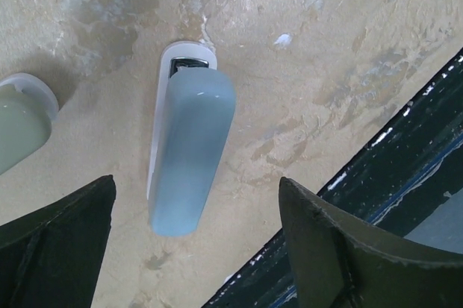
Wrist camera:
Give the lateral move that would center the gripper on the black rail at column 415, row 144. right 16.1 cm
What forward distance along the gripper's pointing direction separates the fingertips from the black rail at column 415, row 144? 7.2 cm
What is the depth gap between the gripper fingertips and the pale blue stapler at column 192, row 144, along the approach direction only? 0.7 cm
